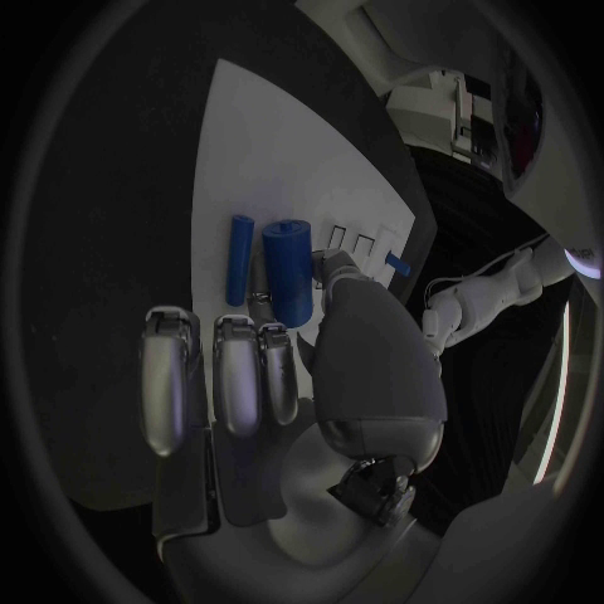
The distance between the camera and the thinner blue peg at (240, 258) comes out to 10.6 centimetres.
A grasp on the thinner blue peg at (240, 258) requires a jaw opening of about 1.5 centimetres.
The estimated depth of the smooth blue plastic cylinder at (286, 269) from the camera is 11.0 centimetres.
